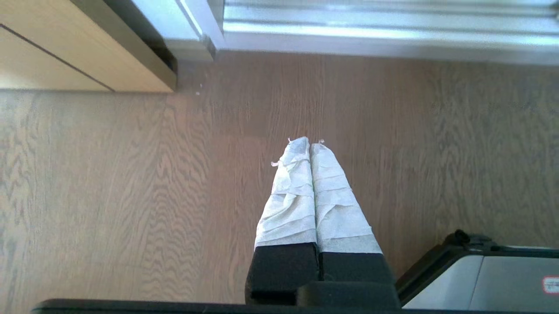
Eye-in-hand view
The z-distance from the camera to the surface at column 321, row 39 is 65.2 centimeters.
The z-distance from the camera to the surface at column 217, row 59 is 71.1 centimeters.
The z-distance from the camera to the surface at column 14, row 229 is 69.0 centimeters.
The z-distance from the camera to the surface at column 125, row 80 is 61.7 centimeters.
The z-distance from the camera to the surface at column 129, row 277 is 65.9 centimeters.
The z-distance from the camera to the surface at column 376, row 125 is 67.1 centimeters.
